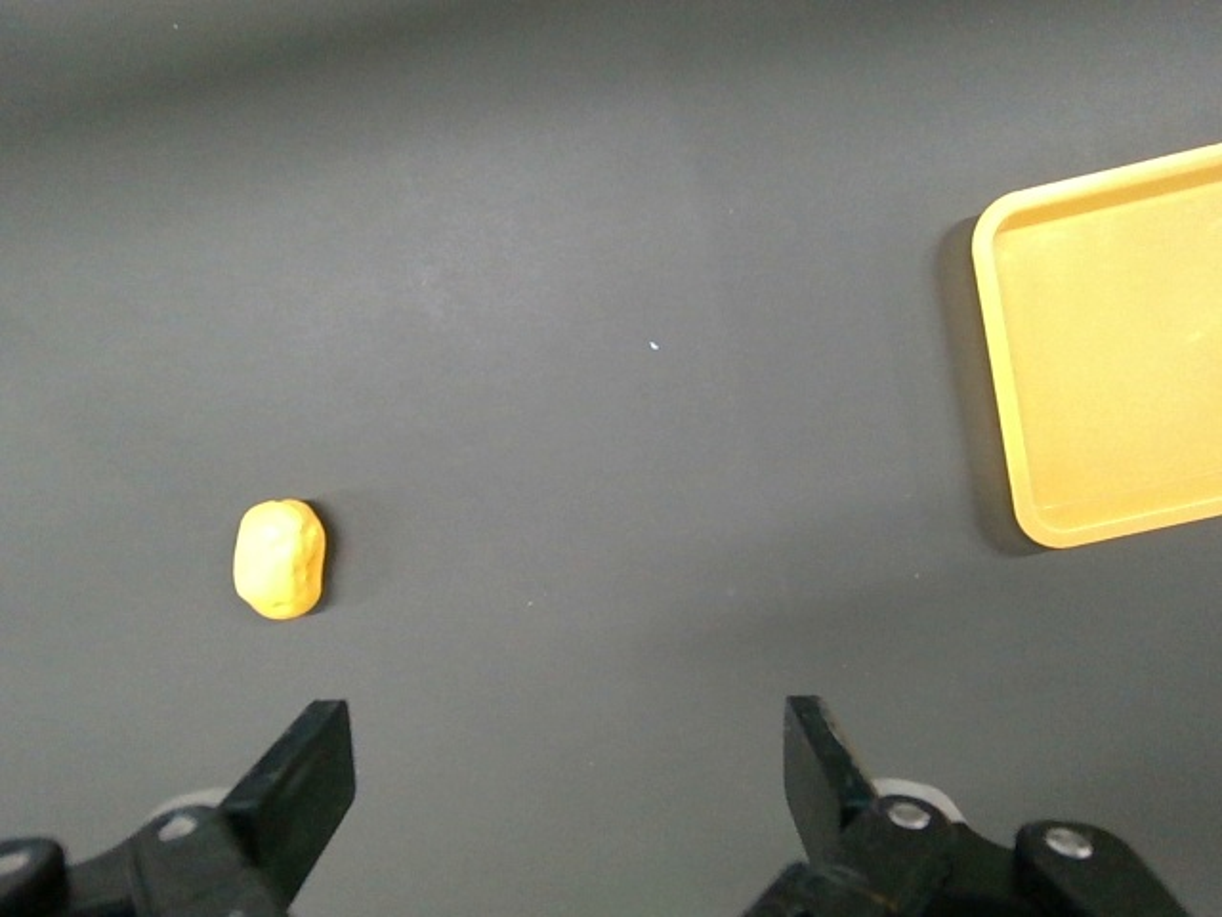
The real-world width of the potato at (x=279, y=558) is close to 6.5 centimeters.
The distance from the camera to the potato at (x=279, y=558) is 54.5 centimeters.
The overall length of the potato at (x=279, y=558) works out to 9.2 centimeters.
